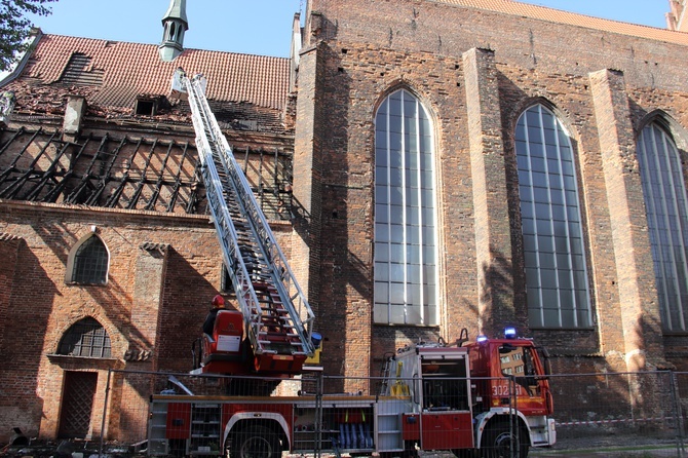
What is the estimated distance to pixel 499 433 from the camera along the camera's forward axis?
8.98m

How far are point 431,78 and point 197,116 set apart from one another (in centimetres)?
715

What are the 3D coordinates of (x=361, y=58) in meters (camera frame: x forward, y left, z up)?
(16.61, -0.53, 5.00)

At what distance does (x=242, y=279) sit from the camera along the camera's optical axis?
33.2 feet

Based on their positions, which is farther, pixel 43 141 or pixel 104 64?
pixel 104 64

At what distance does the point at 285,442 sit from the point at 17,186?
37.0ft

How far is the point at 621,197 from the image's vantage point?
1653cm

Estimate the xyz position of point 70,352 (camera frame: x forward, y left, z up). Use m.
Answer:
(12.90, 6.21, -2.81)

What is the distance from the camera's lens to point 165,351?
13078mm

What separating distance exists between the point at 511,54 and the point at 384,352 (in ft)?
33.6

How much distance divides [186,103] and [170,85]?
2191 mm

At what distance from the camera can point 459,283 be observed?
1508 centimetres

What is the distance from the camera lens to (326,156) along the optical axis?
50.4 ft

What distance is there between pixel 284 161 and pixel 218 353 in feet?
33.7

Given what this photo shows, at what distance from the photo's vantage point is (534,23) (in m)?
18.3

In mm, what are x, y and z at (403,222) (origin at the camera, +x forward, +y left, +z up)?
(15609, -1622, 183)

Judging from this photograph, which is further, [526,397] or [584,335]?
[584,335]

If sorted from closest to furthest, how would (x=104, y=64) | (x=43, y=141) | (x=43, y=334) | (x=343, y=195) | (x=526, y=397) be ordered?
1. (x=526, y=397)
2. (x=43, y=334)
3. (x=343, y=195)
4. (x=43, y=141)
5. (x=104, y=64)

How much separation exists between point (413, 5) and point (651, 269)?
10.5 meters

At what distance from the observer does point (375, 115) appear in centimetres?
1631

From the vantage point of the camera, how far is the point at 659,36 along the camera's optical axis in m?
22.8

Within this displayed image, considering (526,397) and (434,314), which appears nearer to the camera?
(526,397)

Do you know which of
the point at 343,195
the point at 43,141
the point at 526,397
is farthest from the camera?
the point at 43,141
